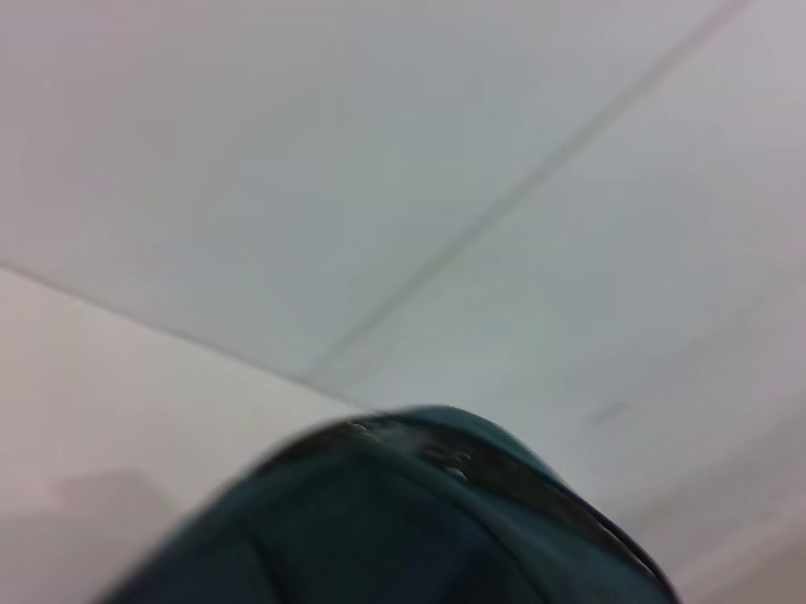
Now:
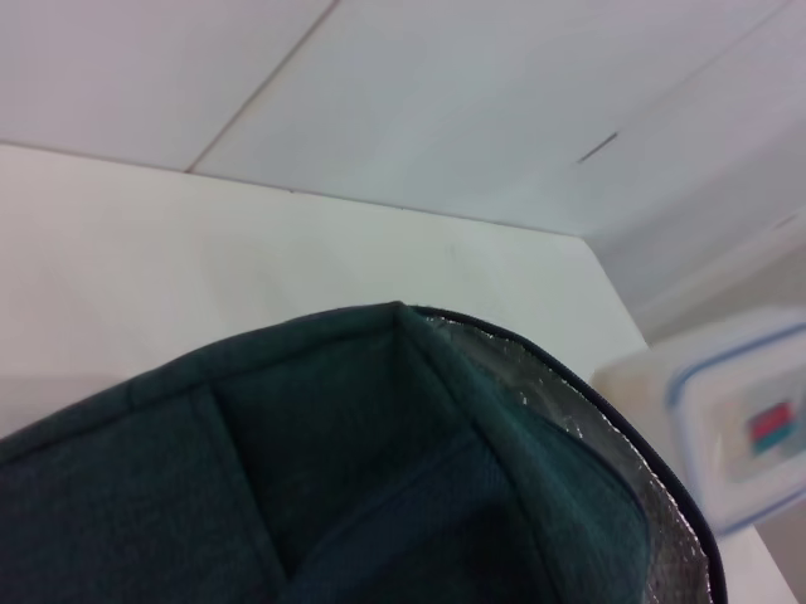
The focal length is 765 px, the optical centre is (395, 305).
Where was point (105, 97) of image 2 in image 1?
[263, 312]
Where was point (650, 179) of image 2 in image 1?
[642, 450]
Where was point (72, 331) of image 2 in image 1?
[223, 479]
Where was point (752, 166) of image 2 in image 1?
[726, 451]
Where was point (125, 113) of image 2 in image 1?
[271, 327]
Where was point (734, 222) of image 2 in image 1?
[713, 509]
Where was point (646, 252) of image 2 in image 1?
[636, 529]
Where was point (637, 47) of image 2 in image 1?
[637, 327]
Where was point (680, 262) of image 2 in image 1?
[666, 547]
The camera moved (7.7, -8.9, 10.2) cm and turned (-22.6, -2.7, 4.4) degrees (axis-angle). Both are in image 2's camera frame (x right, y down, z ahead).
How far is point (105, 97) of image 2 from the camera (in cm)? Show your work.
Match in image 1: (263, 312)
Lens distortion: small
Without the rotation = (263, 312) rotated by (22.6, 2.7, -4.4) degrees = (280, 6)
Disparity in x = 280 - 105 = 175 px
Pixels from centre = 280 - 395 = -115 px
Depth = (focal length * move right - pixels from centre * move ahead) / disparity = (765 * 7.7 - (-115) * 10.2) / 175 = (5890.5 - (-1173)) / 175 = 7063.5 / 175 = 40.4 cm
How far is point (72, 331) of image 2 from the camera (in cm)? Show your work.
Match in image 1: (223, 479)
Lens distortion: small
Without the rotation = (223, 479) rotated by (22.6, 2.7, -4.4) degrees = (265, 184)
Disparity in x = 265 - 72 = 193 px
Pixels from centre = 265 - 395 = -130 px
Depth = (focal length * move right - pixels from centre * move ahead) / disparity = (765 * 7.7 - (-130) * 10.2) / 193 = (5890.5 - (-1326)) / 193 = 7216.5 / 193 = 37.4 cm
